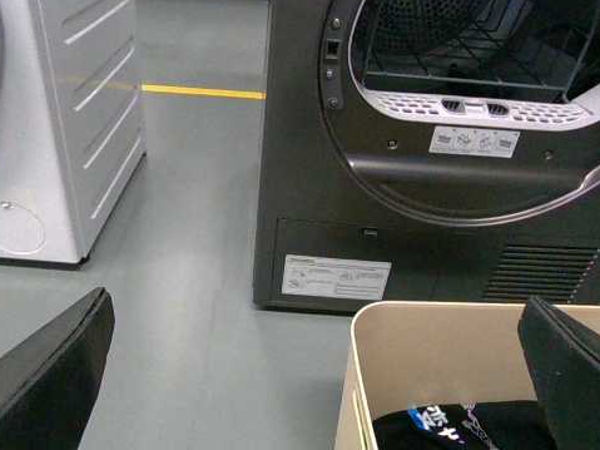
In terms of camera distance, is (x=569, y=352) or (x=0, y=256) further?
(x=0, y=256)

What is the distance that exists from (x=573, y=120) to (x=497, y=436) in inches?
17.03

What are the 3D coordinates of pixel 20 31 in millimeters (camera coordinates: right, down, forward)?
(-387, -268, 660)

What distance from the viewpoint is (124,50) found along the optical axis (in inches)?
41.82

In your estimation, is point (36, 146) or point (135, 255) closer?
point (36, 146)

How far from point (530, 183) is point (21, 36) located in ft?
2.441

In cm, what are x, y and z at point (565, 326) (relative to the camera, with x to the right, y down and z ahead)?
(4.6, 1.7, 8.9)

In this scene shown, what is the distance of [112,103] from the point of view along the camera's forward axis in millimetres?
1015

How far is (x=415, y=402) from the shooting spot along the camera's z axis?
68.0cm

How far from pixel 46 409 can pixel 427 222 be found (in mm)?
721

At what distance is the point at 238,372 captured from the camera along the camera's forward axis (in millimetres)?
750

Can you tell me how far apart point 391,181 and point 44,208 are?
578mm

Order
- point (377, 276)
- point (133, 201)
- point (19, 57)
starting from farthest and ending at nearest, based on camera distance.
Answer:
point (133, 201) > point (377, 276) > point (19, 57)

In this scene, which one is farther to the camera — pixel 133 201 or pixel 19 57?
pixel 133 201

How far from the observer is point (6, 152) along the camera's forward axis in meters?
0.764

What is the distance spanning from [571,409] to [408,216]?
66.3 cm

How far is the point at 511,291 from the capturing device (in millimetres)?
840

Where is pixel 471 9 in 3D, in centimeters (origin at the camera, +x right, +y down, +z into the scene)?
(30.1, -38.0, 89.1)

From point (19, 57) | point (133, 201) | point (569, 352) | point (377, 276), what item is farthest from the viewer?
point (133, 201)

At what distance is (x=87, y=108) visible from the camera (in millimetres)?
867

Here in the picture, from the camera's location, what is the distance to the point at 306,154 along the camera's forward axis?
2.266 feet

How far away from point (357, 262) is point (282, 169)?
0.201 meters

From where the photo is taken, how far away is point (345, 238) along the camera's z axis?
2.523 feet
